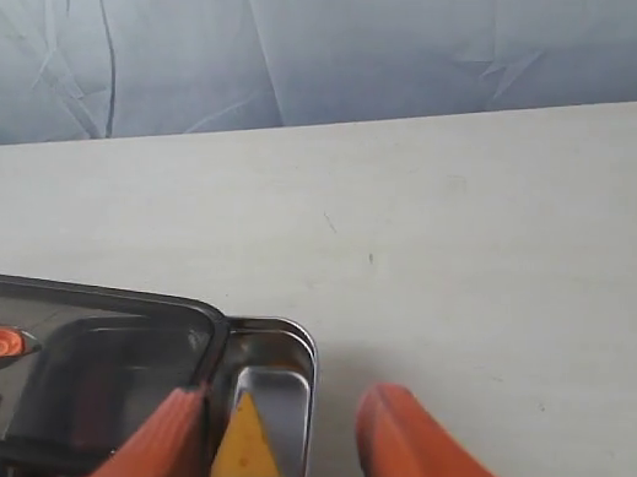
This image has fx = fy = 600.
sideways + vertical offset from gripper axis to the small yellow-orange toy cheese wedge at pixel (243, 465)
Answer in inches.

Move 1.2 inches to the left and 7.9 inches down.

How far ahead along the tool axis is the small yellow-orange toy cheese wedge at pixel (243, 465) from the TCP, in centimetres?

24.3 centimetres more.

